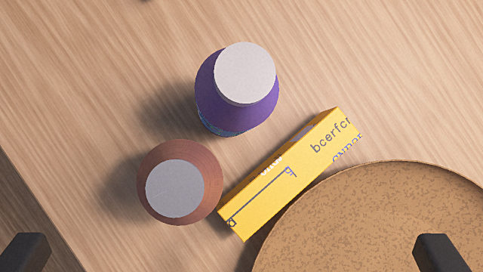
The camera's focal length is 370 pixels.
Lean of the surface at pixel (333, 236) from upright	90 degrees
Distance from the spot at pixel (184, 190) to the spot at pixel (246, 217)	4.0 in
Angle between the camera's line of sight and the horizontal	84 degrees
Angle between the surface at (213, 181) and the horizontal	62 degrees
